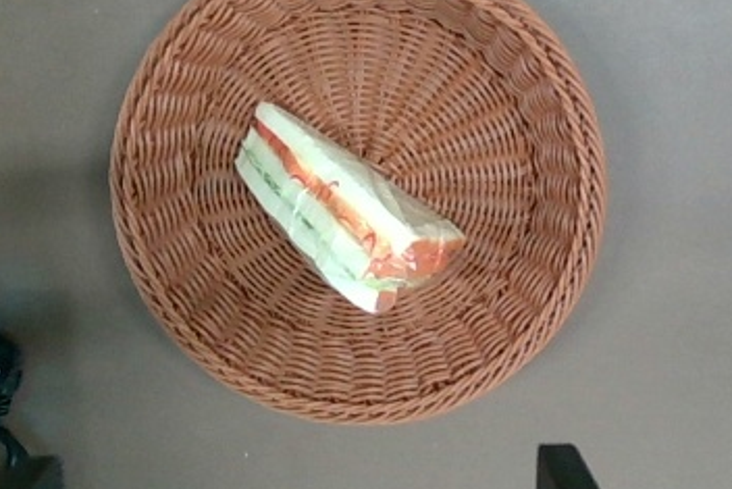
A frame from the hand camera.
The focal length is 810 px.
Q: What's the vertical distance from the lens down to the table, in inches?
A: 20.7
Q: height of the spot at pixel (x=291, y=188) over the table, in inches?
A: 2.8
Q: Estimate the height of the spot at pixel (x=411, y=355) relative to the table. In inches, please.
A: 0.9
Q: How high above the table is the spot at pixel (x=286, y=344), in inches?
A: 0.8
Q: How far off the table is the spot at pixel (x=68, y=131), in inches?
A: 0.0
